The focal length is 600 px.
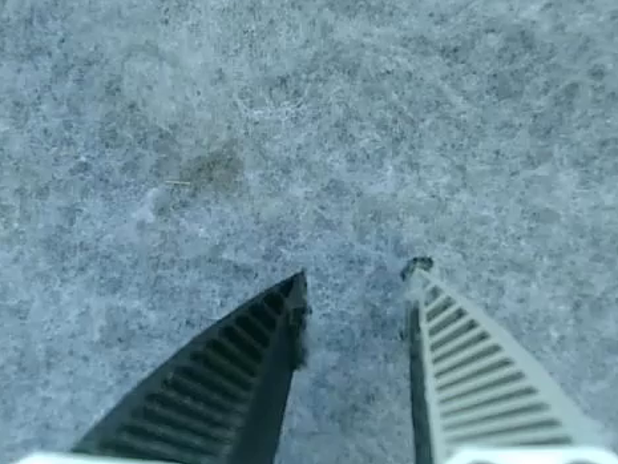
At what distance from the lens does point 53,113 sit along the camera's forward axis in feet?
0.493

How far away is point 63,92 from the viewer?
150 millimetres

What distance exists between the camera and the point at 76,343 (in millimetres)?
147

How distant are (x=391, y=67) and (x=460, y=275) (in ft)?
0.158

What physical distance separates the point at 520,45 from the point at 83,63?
0.340ft

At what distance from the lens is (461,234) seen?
12.7cm

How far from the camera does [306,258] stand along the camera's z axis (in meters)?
0.135

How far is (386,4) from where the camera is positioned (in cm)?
13.2

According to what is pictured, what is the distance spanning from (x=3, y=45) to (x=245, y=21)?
6.5 cm

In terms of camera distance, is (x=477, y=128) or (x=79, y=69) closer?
(x=477, y=128)

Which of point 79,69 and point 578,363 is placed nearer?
point 578,363

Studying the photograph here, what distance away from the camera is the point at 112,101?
146mm

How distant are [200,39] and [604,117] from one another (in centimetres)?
9.2

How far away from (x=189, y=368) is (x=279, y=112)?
6.3 cm

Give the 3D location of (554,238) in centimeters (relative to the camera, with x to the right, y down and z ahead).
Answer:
(5.1, 0.1, 12.3)

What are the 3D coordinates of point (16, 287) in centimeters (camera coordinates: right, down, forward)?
(-7.2, 1.4, 15.1)

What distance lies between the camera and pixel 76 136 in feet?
0.488

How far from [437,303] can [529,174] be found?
0.120 ft

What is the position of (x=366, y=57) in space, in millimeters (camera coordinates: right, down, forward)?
(13, -39, 133)

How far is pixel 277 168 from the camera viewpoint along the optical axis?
137mm
